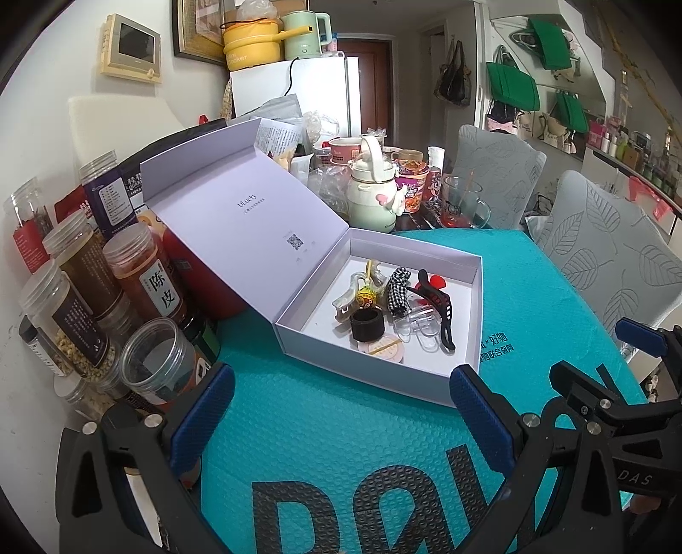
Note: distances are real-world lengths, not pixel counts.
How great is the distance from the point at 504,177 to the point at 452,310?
663 mm

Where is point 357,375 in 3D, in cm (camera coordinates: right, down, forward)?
(2.0, 9.6, 27.7)

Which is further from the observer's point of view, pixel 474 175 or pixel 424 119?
pixel 424 119

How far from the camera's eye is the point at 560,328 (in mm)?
305

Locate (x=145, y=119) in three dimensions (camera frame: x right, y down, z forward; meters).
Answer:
(-0.417, -0.365, 0.355)

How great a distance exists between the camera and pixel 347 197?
48.2cm

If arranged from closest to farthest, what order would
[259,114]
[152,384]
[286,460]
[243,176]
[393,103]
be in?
[152,384]
[286,460]
[243,176]
[259,114]
[393,103]

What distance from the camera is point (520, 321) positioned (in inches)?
12.87

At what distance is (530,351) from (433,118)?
9.793ft

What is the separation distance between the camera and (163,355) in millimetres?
234

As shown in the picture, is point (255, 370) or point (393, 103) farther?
point (393, 103)

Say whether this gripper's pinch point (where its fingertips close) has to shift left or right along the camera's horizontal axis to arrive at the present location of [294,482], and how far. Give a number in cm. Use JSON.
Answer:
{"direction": "left", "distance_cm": 4.3}

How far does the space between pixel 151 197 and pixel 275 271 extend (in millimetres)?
190

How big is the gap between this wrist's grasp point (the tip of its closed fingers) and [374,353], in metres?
0.172

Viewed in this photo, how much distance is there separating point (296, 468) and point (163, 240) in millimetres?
314

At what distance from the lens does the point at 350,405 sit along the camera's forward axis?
0.264 metres

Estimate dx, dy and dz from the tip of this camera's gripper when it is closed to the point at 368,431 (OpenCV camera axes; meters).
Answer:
(0.030, 0.113, 0.110)

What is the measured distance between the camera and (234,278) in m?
0.274

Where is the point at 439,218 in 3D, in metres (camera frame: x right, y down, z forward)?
(0.227, -0.158, 0.549)

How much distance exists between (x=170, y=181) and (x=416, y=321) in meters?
0.372

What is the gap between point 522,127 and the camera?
1.390 m

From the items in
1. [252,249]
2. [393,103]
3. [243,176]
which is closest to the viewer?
[252,249]

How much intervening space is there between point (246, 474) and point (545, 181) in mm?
2402

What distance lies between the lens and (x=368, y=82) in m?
2.914

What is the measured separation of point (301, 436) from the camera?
23.9 cm

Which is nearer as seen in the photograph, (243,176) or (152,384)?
(152,384)

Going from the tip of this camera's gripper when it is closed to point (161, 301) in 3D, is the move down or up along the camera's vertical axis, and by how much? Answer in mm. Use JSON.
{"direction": "up", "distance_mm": 21}
